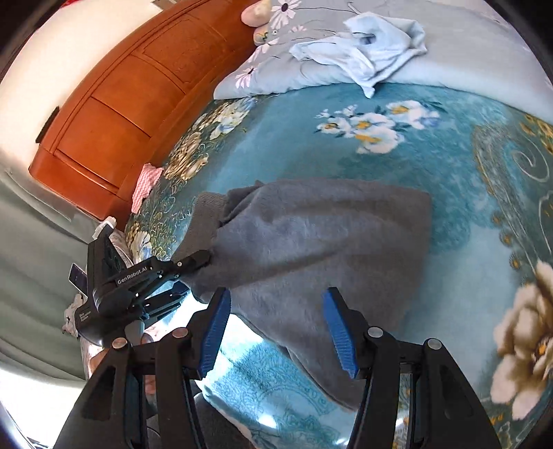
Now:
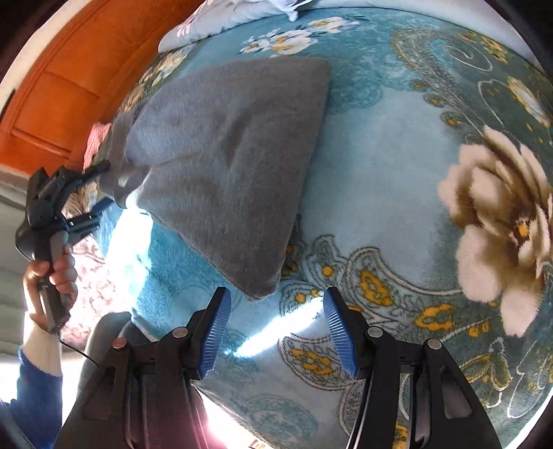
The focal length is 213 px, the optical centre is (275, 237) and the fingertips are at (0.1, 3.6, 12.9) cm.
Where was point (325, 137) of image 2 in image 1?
[423, 277]
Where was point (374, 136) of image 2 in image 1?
[461, 281]
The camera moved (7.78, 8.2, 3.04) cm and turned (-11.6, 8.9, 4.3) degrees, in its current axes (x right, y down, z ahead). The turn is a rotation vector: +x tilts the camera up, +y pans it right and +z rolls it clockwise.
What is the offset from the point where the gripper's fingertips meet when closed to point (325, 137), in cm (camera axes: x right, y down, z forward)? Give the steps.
Match in image 1: (423, 277)
Lens distortion: too large to triangulate
Depth ≈ 16.6 cm
Right of the camera ≈ 4.3 cm
Down from the camera ≈ -8.7 cm
Offset = (right, down, depth) - fingertips = (4.3, -8.7, 16.6) - (0.1, 3.6, 12.9) = (4.2, -12.3, 3.7) cm
Between the fingers? no
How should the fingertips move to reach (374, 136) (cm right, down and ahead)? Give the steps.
Match in image 1: (461, 281)
Lens distortion: too large to triangulate
Depth ≈ 14.6 cm
Right of the camera ≈ 8.1 cm
Down from the camera ≈ -8.3 cm
Offset = (right, down, depth) - fingertips = (8.1, -8.3, 14.6) - (0.1, 3.6, 12.9) = (8.0, -11.9, 1.7) cm
Between the fingers? no
